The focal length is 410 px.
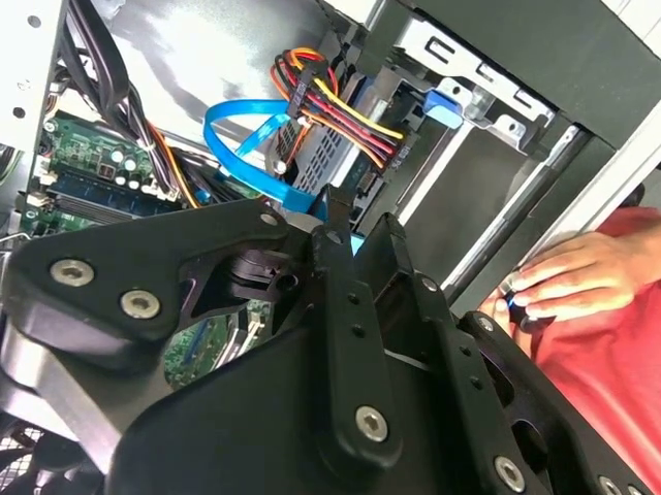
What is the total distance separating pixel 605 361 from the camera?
0.602 metres

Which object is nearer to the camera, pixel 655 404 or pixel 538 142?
pixel 538 142

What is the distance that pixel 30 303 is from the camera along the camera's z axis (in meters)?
0.065

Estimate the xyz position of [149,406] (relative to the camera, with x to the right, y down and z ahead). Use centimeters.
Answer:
(-2.9, 2.6, 6.6)

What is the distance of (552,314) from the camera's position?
0.444 m

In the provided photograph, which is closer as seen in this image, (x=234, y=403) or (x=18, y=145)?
(x=234, y=403)

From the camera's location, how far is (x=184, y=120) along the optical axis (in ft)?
1.003

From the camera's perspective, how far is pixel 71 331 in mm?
66

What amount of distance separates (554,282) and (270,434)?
454mm

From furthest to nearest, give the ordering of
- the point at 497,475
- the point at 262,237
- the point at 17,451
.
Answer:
the point at 17,451
the point at 262,237
the point at 497,475

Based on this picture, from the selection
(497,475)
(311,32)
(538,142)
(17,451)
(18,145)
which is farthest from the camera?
(17,451)

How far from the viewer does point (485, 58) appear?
15.2 centimetres

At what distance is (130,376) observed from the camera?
0.070 metres

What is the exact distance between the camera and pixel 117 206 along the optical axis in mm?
288

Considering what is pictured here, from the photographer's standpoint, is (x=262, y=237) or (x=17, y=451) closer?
(x=262, y=237)

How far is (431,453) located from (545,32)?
152 millimetres

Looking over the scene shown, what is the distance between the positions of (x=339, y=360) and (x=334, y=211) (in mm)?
70

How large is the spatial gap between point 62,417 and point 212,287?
0.046m

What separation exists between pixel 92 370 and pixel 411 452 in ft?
0.187

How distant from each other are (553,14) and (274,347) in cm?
15.3

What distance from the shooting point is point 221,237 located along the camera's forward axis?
0.098 metres

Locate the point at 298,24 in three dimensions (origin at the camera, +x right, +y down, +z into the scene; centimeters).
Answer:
(-2.1, -15.5, 28.6)

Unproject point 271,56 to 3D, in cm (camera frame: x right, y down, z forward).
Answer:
(-4.2, -13.6, 29.4)
